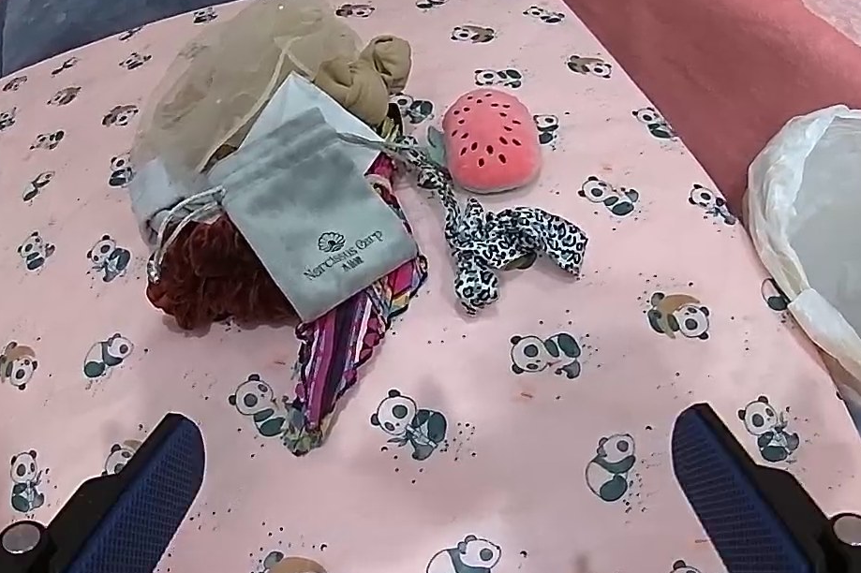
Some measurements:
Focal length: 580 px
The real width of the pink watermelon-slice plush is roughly 56 millimeters.
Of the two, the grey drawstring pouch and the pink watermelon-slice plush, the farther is the pink watermelon-slice plush.
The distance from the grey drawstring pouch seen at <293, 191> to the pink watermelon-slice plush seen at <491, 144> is 117 millimeters.
